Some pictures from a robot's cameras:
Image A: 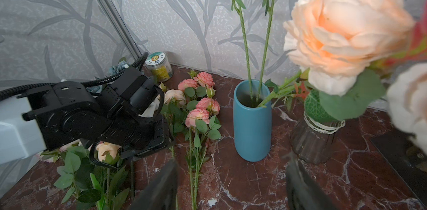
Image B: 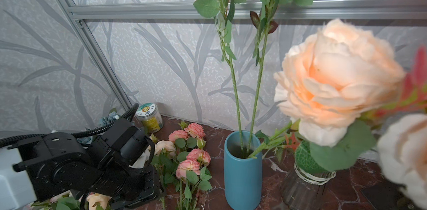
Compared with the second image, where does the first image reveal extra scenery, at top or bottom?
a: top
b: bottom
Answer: b
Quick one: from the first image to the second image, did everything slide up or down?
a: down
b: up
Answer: a
